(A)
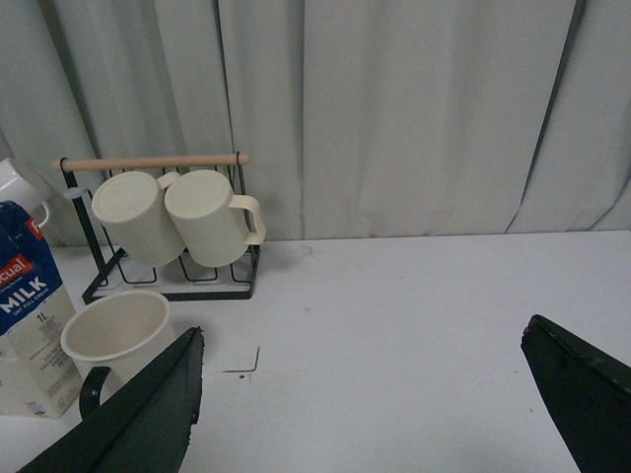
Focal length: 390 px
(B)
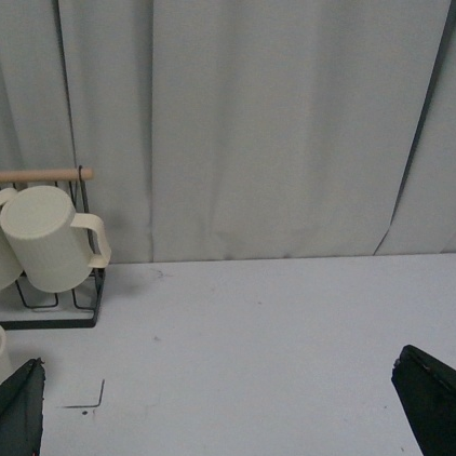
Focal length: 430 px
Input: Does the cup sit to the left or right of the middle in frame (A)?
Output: left
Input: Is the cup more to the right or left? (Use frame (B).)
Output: left
